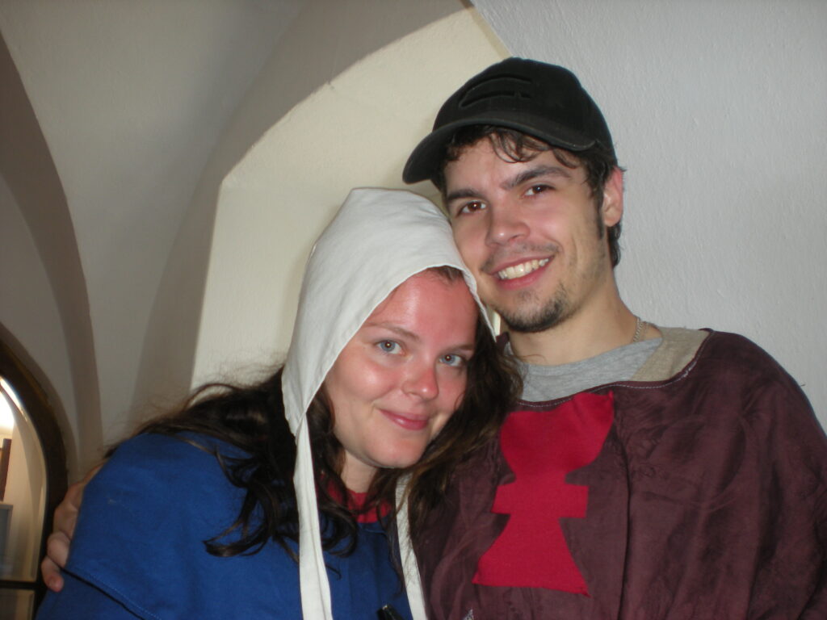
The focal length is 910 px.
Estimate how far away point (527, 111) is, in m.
0.81
